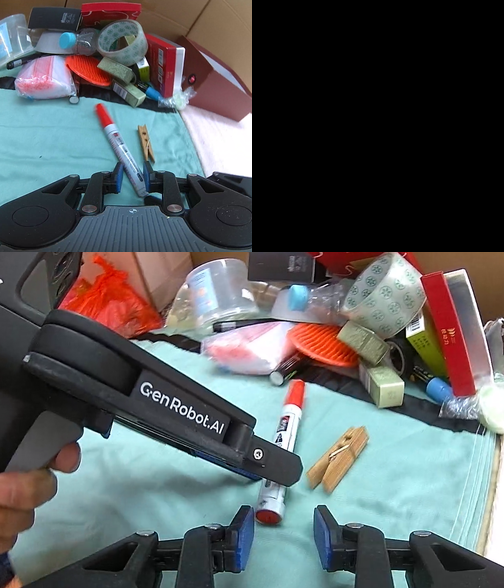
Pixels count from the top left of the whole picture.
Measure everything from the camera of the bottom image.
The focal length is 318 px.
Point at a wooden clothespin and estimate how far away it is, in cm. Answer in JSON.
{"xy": [338, 458], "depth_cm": 19.4}
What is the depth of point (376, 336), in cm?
24.8
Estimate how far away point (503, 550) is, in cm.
13.3
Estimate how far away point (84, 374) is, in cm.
7.3
